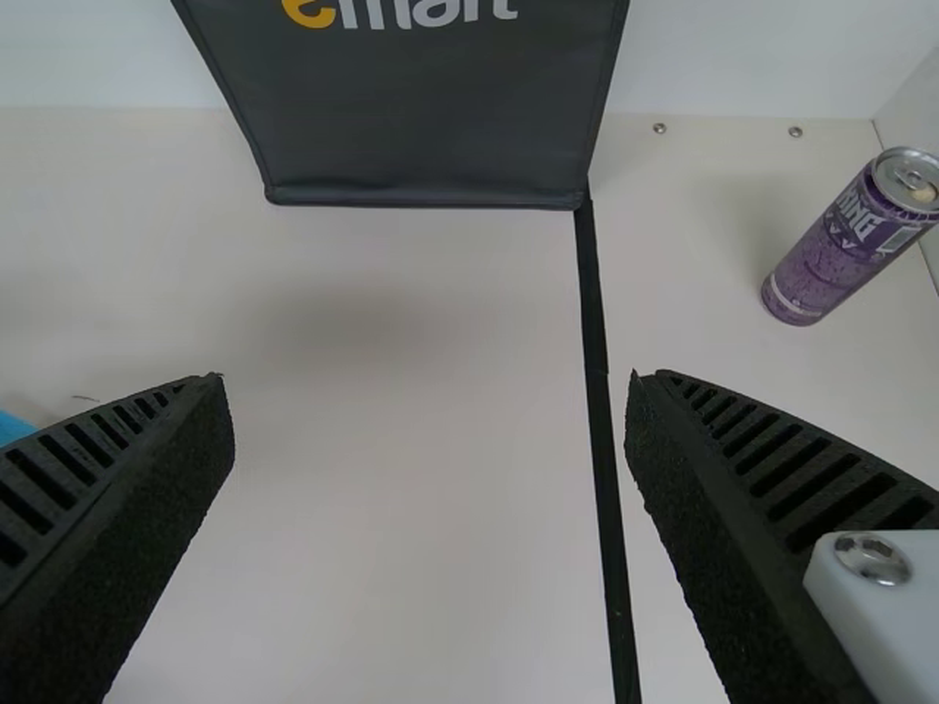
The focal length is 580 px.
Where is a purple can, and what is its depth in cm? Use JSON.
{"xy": [888, 206], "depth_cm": 36.3}
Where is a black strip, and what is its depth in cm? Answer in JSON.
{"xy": [592, 299], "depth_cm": 50.0}
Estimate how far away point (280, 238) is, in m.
0.52
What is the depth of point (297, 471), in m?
0.43
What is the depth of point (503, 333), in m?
0.48
